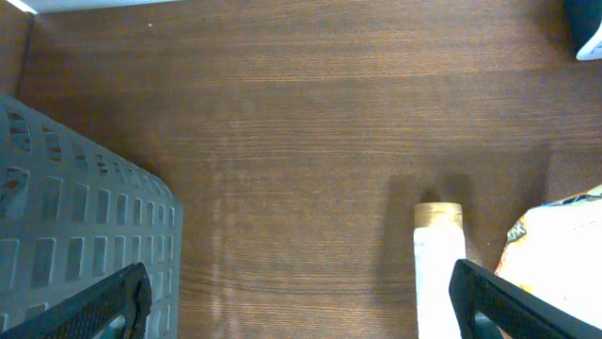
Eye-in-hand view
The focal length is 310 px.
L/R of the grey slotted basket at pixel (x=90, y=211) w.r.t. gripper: left
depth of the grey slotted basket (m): 0.22
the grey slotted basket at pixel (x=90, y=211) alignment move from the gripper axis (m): 0.15 left, 0.05 down
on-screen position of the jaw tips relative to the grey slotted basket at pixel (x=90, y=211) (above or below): below
